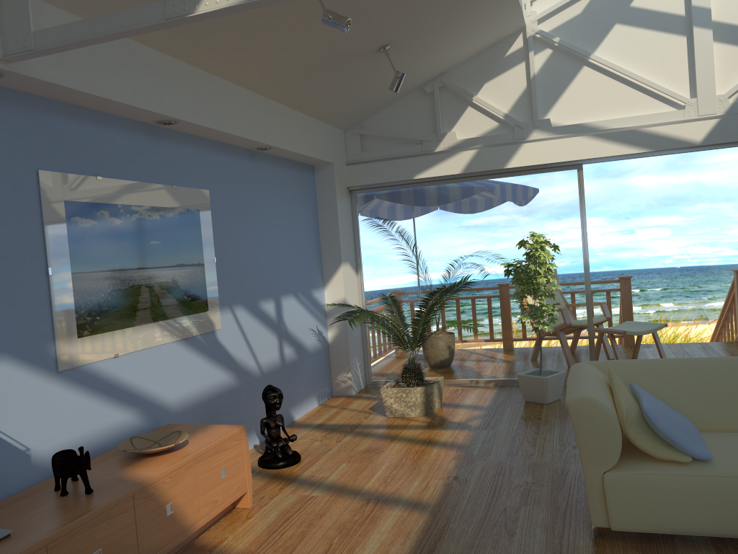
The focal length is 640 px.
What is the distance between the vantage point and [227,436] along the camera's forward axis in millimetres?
3341

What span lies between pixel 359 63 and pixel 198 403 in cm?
277

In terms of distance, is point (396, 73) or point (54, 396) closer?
point (54, 396)

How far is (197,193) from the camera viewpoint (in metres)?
4.15

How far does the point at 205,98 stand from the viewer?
396 cm

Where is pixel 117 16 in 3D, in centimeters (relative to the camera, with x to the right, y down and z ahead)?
(-94, -97, 239)

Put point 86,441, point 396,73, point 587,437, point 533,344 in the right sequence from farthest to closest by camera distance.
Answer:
point 533,344, point 396,73, point 86,441, point 587,437

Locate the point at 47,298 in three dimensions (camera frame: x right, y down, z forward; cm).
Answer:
(-149, 10, 295)

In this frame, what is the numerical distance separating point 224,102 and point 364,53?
1.20m

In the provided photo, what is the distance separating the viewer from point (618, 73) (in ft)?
18.1

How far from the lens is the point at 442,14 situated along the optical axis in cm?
471

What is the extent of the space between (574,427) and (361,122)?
4.21m

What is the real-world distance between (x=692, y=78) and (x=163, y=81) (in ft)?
14.1

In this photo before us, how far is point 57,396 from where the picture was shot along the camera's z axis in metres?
2.97

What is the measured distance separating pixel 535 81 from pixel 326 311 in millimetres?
2846

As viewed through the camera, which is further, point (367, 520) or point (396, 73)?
point (396, 73)

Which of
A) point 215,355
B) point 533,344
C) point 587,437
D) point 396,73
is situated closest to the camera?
point 587,437

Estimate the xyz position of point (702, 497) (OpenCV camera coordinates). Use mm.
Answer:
(1362, 900, 2612)

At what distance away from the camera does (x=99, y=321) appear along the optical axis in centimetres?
324

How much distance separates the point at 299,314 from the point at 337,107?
6.02 ft

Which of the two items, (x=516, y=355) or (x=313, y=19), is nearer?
(x=313, y=19)

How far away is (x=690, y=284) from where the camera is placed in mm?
11385

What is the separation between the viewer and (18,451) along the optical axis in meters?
2.75
